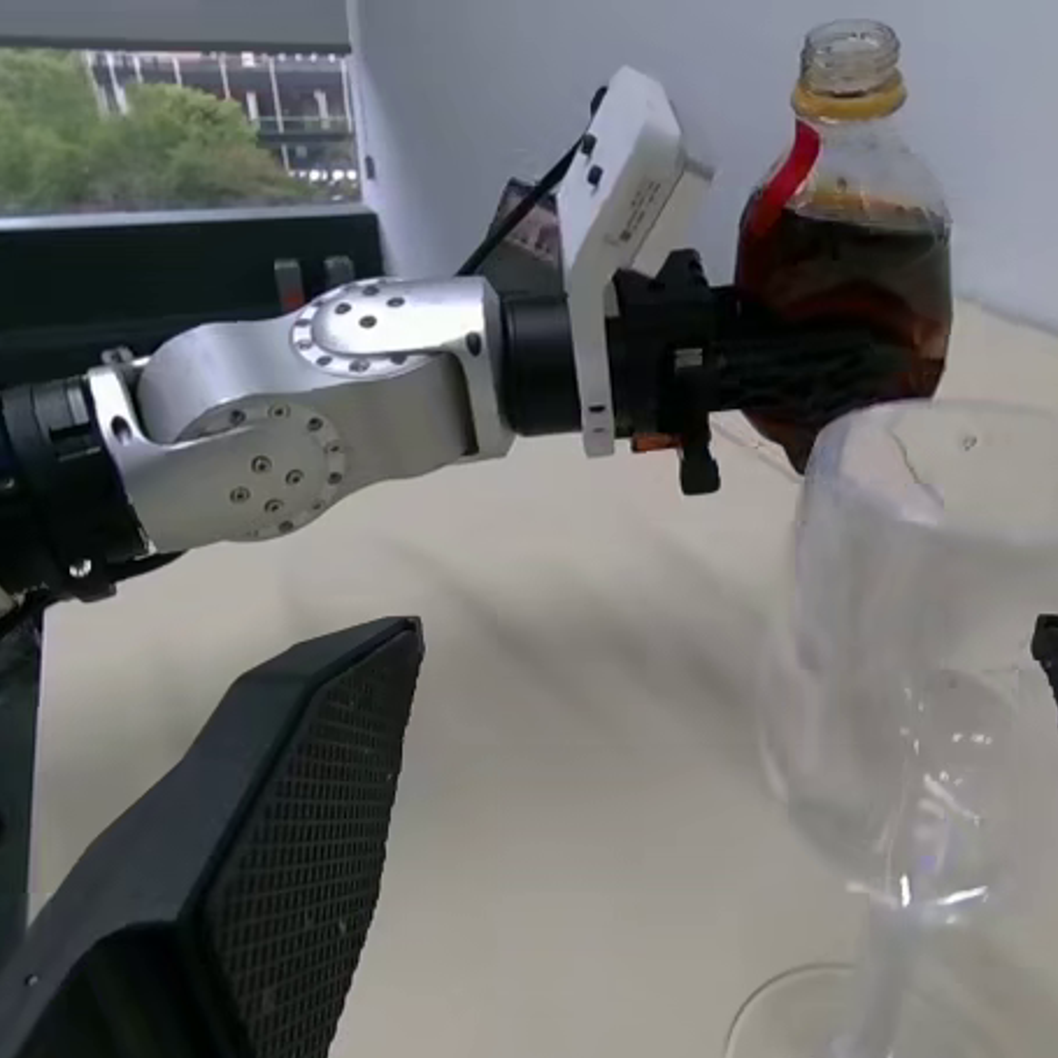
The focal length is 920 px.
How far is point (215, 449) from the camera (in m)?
0.27
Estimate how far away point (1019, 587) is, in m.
0.13
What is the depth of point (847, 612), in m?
0.15
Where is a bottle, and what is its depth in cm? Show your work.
Location: (845, 226)
Edges: (745, 210), (945, 210)
Size in pixels = 945 - 745 = 200 px
True size ≈ 5.8 cm
Distance = focal length × true size / size in pixels = 920 × 5.8 / 200 = 26.7 cm
